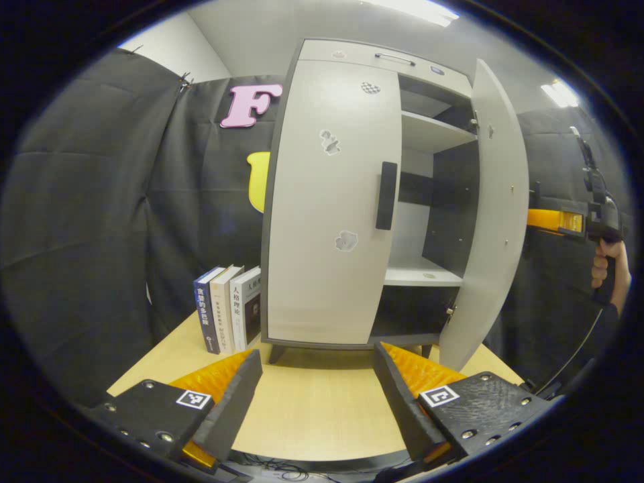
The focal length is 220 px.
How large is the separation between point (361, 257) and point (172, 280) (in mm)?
1039

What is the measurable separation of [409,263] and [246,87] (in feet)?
4.31

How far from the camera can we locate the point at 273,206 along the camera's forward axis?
1.470 feet

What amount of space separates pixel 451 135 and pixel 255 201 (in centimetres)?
86.3

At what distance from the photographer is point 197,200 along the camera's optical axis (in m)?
0.93

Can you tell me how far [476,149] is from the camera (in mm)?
447

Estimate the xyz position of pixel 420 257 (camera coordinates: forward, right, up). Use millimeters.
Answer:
(774, 384, -72)

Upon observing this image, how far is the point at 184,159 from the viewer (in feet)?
2.84

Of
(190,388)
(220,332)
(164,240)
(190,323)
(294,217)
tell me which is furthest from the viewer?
(164,240)

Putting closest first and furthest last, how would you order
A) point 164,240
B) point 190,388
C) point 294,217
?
point 190,388
point 294,217
point 164,240

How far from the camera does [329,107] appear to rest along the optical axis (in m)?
0.40

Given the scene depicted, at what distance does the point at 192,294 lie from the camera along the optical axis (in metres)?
1.00

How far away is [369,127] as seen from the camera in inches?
16.30

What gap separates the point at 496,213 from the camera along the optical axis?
39.7 cm

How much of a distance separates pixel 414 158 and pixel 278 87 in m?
0.87

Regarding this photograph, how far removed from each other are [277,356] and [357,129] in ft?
2.57

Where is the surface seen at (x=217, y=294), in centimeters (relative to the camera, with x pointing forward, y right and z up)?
(55.1, -30.1, -17.3)

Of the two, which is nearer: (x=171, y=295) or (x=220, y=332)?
(x=220, y=332)

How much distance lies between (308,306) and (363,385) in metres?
0.36

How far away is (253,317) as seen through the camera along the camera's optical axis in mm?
674

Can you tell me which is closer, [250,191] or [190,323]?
[190,323]

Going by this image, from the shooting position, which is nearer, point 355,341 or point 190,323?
point 355,341

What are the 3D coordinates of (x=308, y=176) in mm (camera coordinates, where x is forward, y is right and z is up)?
(436, -28, 156)
